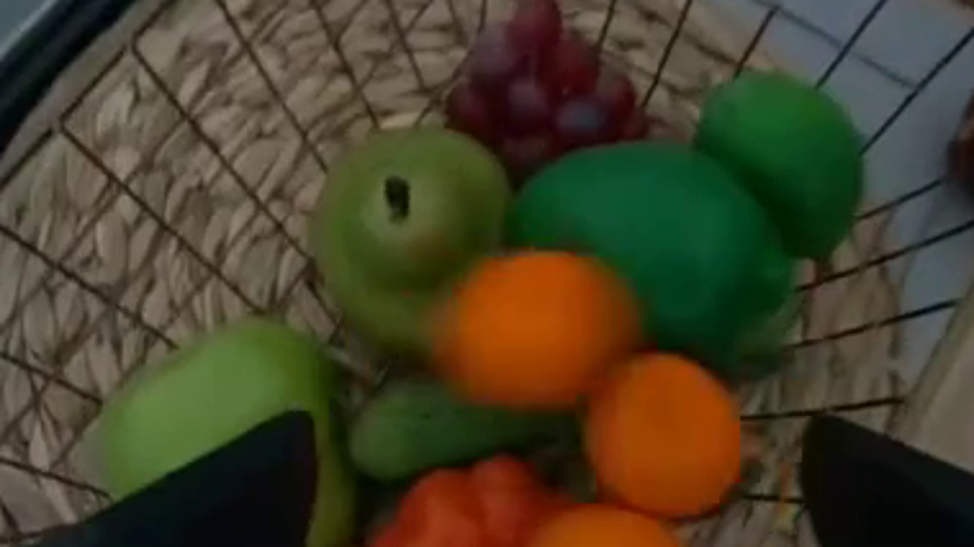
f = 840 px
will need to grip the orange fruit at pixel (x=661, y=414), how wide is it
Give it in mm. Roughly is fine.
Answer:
Around 41 mm.
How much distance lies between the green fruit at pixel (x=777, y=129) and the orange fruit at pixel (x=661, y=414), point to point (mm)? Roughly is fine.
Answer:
Around 103 mm.
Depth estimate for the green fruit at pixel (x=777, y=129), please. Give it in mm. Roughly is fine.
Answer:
Around 253 mm.
